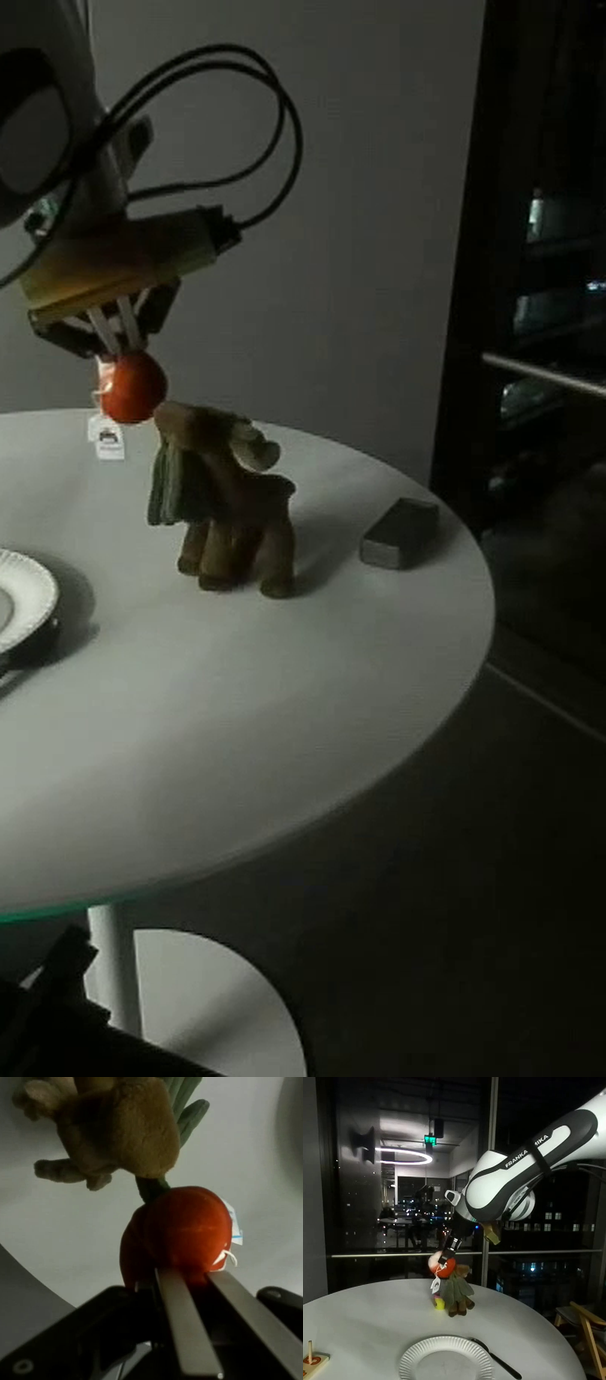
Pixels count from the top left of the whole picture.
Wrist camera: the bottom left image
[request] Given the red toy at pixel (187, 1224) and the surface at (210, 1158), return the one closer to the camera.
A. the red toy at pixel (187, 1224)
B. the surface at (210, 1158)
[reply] A
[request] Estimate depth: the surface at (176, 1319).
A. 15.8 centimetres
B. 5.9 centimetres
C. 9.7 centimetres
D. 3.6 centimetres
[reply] C
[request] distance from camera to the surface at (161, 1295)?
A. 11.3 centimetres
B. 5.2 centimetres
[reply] A
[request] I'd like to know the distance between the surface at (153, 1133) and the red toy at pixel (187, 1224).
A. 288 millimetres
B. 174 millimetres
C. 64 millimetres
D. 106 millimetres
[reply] C
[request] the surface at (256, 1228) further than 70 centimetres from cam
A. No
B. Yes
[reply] A
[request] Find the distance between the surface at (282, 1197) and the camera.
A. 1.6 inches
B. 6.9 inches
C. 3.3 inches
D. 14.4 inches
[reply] D
